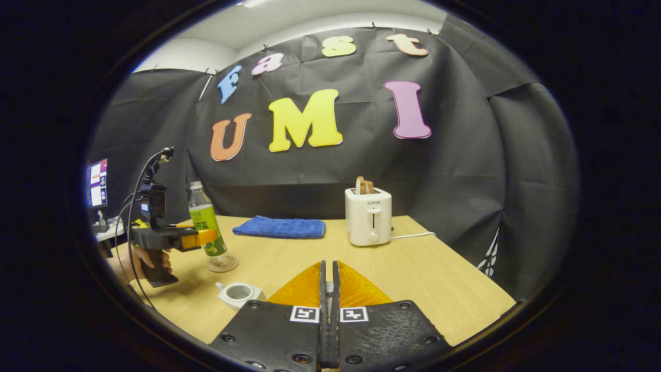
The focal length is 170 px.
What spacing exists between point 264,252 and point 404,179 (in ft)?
1.954

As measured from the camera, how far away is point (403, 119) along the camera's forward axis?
1.799ft

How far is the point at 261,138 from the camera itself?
2.421 feet

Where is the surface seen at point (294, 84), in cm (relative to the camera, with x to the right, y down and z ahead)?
(-19.9, -62.2, 66.7)

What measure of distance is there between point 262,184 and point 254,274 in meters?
0.532

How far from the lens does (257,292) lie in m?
0.176

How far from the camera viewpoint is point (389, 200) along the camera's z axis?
435 millimetres

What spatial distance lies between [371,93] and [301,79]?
1.247 feet

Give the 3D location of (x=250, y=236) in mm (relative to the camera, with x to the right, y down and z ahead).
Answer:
(-307, 198, 535)

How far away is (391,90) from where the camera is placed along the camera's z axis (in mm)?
538

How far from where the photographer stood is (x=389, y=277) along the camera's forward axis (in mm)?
289

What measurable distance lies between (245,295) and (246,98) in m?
1.055

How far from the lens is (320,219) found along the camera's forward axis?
0.725 meters

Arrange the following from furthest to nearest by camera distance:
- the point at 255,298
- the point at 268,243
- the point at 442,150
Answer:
1. the point at 442,150
2. the point at 268,243
3. the point at 255,298

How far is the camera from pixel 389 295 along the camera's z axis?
0.752 feet

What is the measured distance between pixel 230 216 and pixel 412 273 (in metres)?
0.926

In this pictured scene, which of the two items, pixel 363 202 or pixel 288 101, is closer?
pixel 363 202

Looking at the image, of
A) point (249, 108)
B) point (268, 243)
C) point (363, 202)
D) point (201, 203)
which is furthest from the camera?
point (249, 108)

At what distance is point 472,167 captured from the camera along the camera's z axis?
1.633 ft

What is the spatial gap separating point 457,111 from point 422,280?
2.387 feet

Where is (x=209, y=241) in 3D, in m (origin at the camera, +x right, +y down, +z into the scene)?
(-0.278, 0.131, 0.273)

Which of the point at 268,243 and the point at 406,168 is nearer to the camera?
the point at 268,243

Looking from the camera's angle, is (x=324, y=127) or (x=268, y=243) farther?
(x=324, y=127)
